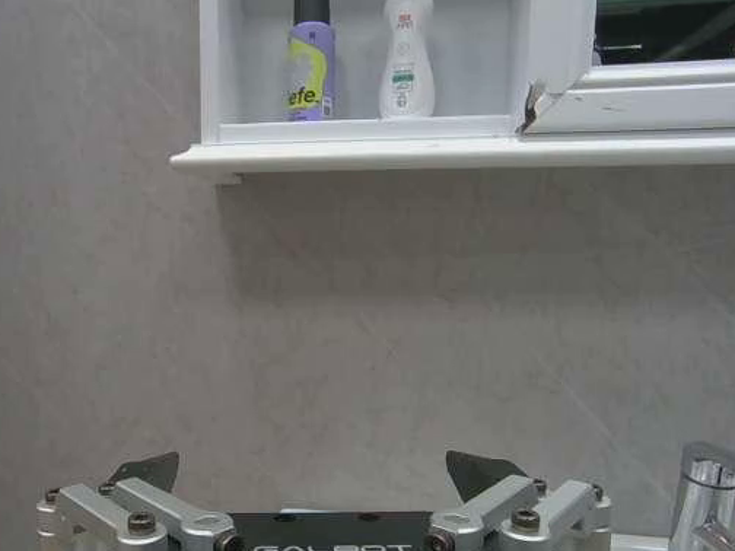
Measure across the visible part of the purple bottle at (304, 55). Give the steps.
Real span ≈ 4.2 cm
Edge pixels: (288, 55), (334, 56)
Span in the image = √((334 - 288)² + (56 - 55)²) = 46 px
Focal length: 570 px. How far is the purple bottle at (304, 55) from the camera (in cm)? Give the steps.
Depth = focal length · real span / span in the image = 570 · 4.2 / 46 = 52.0 cm
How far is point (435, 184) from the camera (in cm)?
57.7
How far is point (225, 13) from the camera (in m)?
0.528
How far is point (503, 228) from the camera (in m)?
0.570
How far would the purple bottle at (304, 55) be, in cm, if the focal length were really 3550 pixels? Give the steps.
Depth = focal length · real span / span in the image = 3550 · 4.2 / 46 = 324.1 cm
